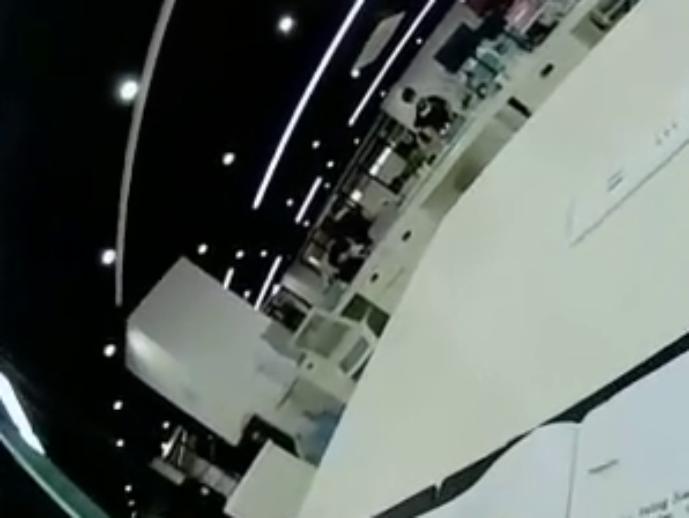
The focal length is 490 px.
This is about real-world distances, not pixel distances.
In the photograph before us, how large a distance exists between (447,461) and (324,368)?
3.237 metres

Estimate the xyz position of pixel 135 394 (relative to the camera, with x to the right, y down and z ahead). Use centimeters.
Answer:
(-254.6, 145.1, 526.4)

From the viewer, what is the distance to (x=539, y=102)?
1990 mm

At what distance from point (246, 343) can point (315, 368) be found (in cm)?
138.7

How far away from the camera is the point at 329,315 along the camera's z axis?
3191mm

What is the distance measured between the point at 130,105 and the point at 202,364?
7.921 feet

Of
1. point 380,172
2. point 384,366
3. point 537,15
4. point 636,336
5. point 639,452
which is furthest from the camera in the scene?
point 380,172

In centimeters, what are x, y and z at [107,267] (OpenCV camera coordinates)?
(-219.5, 0.0, 412.2)

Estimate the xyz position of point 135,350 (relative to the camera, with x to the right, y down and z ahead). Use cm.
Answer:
(-220.5, 83.9, 468.3)

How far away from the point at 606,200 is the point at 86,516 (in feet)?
1.619

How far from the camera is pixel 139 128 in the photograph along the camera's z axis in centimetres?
318.0

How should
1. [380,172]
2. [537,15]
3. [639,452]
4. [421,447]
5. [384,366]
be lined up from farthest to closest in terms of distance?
[380,172], [537,15], [384,366], [421,447], [639,452]

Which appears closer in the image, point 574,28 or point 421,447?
point 421,447

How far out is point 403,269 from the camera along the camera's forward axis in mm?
2698

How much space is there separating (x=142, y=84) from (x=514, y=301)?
3.183 metres

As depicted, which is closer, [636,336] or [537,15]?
[636,336]

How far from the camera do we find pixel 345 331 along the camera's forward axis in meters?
3.171

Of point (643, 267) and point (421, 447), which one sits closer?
point (643, 267)

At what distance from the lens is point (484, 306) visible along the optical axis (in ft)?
1.191

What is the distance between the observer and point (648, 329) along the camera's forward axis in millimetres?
151

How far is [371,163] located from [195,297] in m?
2.423

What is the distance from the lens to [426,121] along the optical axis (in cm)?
532.7

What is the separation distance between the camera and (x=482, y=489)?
0.183m
